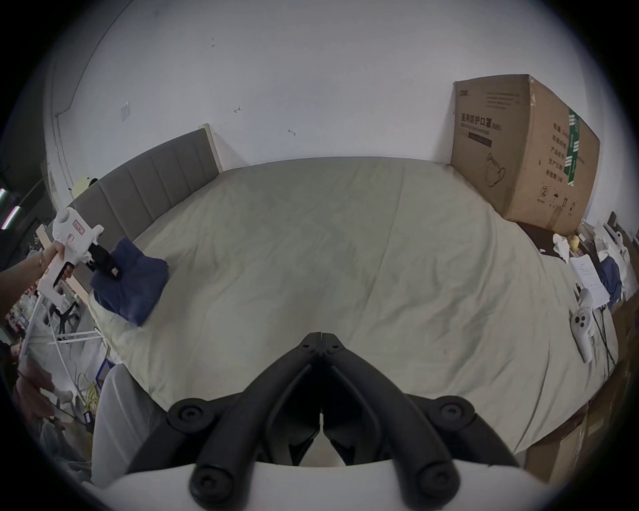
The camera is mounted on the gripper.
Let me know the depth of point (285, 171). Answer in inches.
33.8 in
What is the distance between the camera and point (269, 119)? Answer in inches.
35.8 in
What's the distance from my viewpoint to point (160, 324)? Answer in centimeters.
27.6 cm
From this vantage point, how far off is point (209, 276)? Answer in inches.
14.4 in
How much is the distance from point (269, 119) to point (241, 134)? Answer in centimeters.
22.4 cm
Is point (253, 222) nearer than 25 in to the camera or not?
yes
